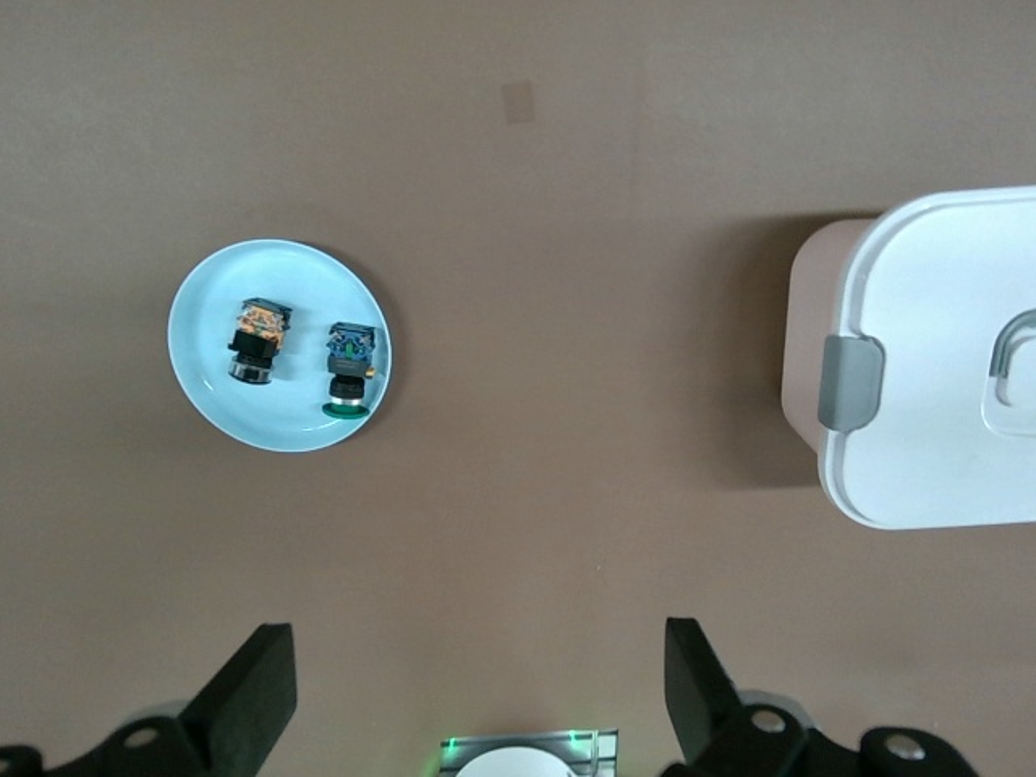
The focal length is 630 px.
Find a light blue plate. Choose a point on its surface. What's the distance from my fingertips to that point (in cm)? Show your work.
Where the fingertips would meet: pixel (483, 632), depth ≈ 16.4 cm
Light blue plate: pixel (275, 416), depth ≈ 55.6 cm
Forward = object depth - fingertip depth = 55.6 - 16.4 = 39.2 cm
Right of the fingertips ≈ -20.9 cm
Down from the fingertips ≈ -4.3 cm
Total distance = √(forward² + right² + down²) = √(39.2² + (-20.9)² + (-4.3)²) = 44.6 cm
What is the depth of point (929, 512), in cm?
44.2
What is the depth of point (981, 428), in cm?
42.0
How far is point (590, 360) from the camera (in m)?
0.556
